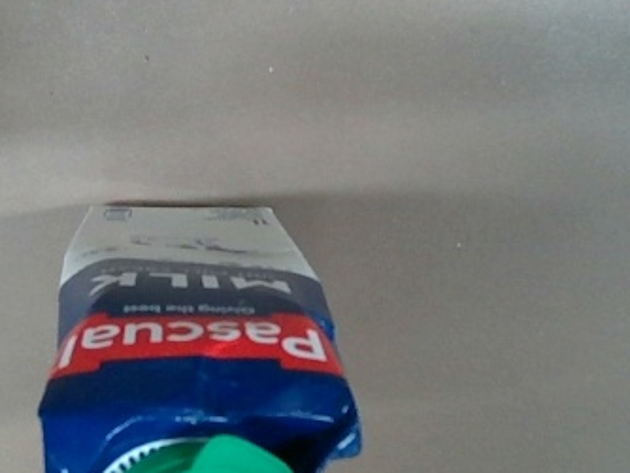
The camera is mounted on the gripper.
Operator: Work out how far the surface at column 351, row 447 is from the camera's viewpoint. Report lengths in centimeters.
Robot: 12.3
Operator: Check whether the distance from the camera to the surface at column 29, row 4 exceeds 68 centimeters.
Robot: Nope.
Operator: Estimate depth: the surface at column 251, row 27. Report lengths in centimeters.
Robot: 28.8
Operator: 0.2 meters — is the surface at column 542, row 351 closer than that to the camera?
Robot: Nope.
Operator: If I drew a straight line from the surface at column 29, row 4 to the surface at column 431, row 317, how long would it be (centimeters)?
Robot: 21.2
